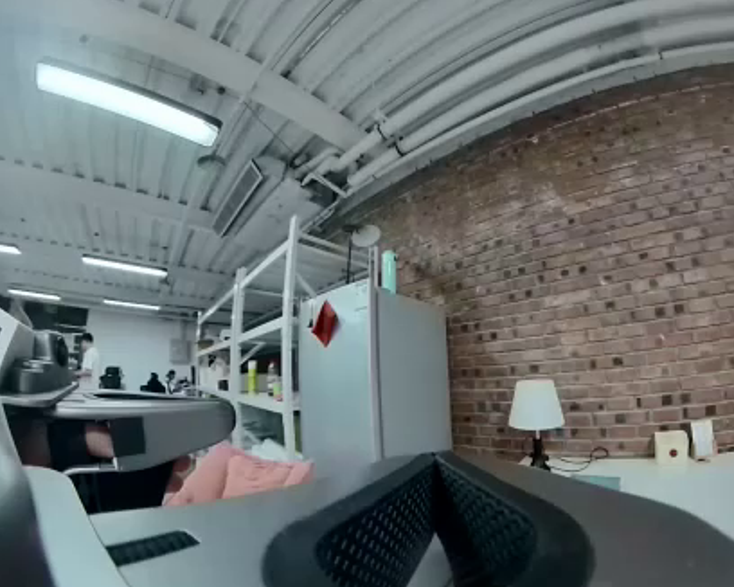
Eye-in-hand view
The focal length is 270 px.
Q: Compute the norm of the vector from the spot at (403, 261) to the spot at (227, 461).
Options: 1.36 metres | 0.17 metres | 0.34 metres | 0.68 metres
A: 1.36 metres
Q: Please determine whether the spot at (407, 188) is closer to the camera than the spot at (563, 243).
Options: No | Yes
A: No
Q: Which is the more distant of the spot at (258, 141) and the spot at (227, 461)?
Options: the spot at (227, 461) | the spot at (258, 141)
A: the spot at (258, 141)
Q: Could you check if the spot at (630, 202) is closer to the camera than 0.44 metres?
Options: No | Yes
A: No
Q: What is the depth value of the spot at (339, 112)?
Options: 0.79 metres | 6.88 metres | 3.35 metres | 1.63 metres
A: 1.63 metres
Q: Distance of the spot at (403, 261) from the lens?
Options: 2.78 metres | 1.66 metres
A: 1.66 metres
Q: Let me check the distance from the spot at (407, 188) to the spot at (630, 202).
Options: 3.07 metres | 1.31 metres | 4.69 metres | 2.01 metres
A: 1.31 metres
